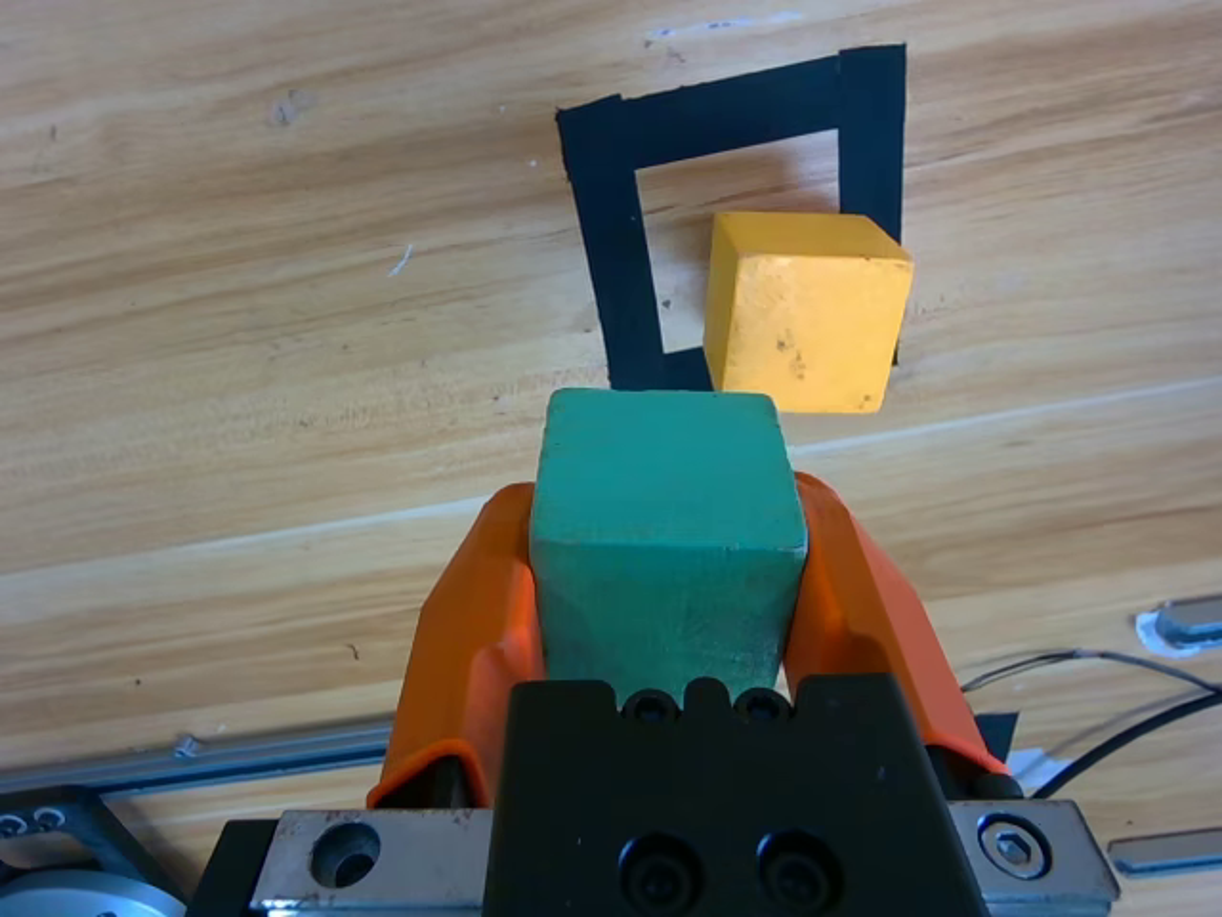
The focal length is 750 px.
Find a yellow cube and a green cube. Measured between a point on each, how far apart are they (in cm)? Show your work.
Yellow cube: at (802, 312), depth ≈ 17.2 cm
Green cube: at (663, 537), depth ≈ 11.0 cm
Offset across the image ≈ 5.8 cm
Depth offset = 17.2 - 11.0 = 6.2 cm
Straight-line distance = √(offset across the image² + depth offset²) = √(5.8² + 6.2²) = 8.5 cm
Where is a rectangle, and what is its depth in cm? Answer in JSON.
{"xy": [608, 230], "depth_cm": 24.0}
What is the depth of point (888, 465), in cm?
29.0
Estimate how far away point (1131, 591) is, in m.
0.329
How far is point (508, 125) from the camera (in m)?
0.223
